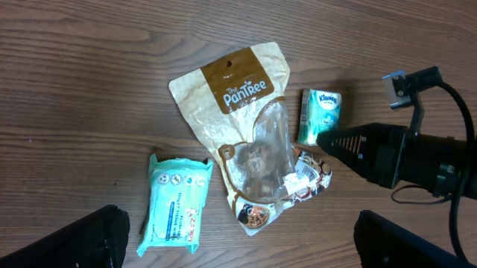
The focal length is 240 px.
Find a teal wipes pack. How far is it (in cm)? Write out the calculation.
Position in the image: (179, 176)
Opposite edges: (169, 246), (182, 158)
Apparent size = √((182 − 169)² + (246 − 158)²) = 89 px
Actual size ≈ 10.9 cm
Depth = focal length × actual size ÷ apparent size = 240 × 10.9 ÷ 89 = 29.4 cm
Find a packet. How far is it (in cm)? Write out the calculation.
Position in the image: (320, 101)
Opposite edges: (318, 135), (322, 91)
Apparent size = √((322 − 318)² + (135 − 91)²) = 44 px
Actual size ≈ 6.0 cm
Depth = focal length × actual size ÷ apparent size = 240 × 6.0 ÷ 44 = 32.7 cm
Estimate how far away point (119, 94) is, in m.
0.281
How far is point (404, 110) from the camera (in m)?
0.405
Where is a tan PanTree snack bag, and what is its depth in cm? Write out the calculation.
Position in the image: (229, 94)
Opposite edges: (219, 59), (289, 199)
Apparent size = √((289 − 219)² + (199 − 59)²) = 157 px
Actual size ≈ 19.8 cm
Depth = focal length × actual size ÷ apparent size = 240 × 19.8 ÷ 157 = 30.3 cm
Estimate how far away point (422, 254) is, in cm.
6.3
